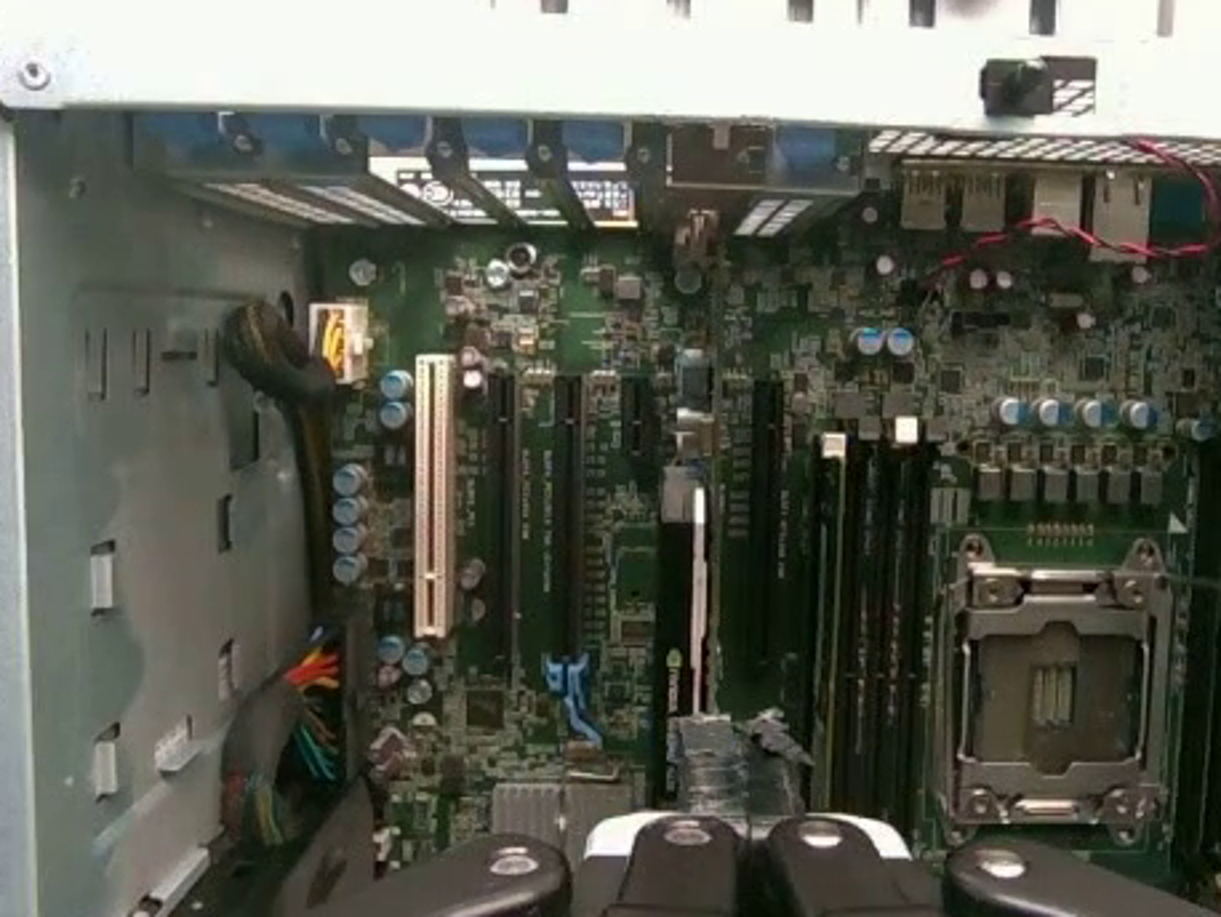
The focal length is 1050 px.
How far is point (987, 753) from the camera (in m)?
0.34
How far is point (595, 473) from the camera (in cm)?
33.0
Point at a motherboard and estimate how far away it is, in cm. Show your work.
Location: (851, 481)
Edge pixels: (334, 515), (1200, 525)
Span in pixels = √((1200 − 334)² + (525 − 515)²) = 866 px
Real span ≈ 27.4 cm
Distance = focal length × real span / span in pixels = 1050 × 27.4 / 866 = 33.2 cm
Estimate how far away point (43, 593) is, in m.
0.19
